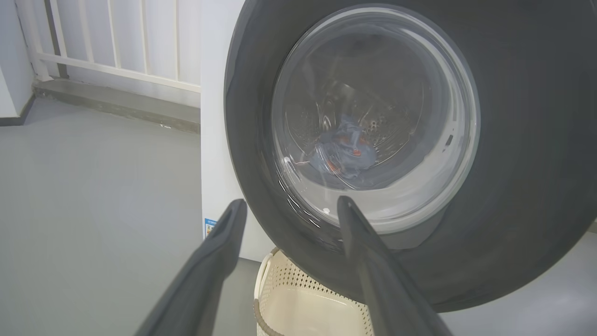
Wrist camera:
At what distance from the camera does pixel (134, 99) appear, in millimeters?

1207 mm

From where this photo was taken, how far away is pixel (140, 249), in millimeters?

603 mm

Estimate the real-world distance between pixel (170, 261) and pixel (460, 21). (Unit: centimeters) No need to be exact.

78 cm

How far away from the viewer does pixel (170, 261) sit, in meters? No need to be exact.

0.60 m

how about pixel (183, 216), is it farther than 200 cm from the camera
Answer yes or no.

No

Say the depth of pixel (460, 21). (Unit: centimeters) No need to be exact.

31 cm

